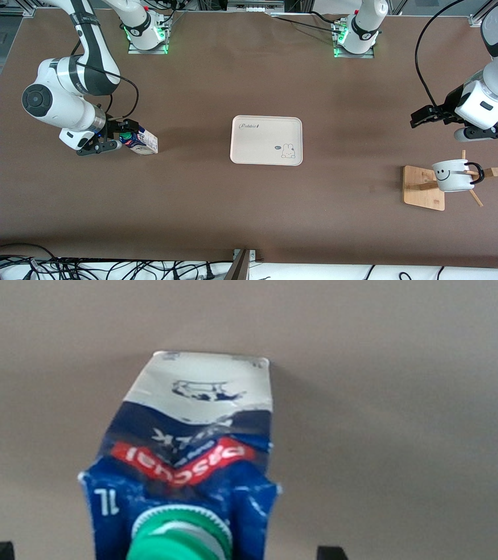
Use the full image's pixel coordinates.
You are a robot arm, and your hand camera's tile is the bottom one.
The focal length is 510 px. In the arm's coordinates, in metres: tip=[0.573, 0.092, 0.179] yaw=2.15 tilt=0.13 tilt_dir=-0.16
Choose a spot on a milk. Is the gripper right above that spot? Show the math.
Milk: at (181, 490)
Where the gripper would land: (170, 557)
Offset right in the picture ≈ 0.003 m
Offset up in the picture ≈ 0.022 m
Picture right, in the arm's axes = (cos(yaw), sin(yaw)) = (cos(2.15), sin(2.15)) = (-0.547, 0.837)
Picture up, in the arm's axes = (-sin(yaw), cos(yaw)) = (-0.837, -0.547)
Move = offset right × picture right + offset up × picture up = 0.003 × (-0.547, 0.837) + 0.022 × (-0.837, -0.547) = (-0.020, -0.010) m
Goal = tip + move = (0.573, 0.092) + (-0.020, -0.010) = (0.553, 0.082) m
Distance to move = √((-0.020)² + (-0.010)²) = 0.022 m
Lined up (within 0.02 m)? 0.022 ≥ 0.02, so no
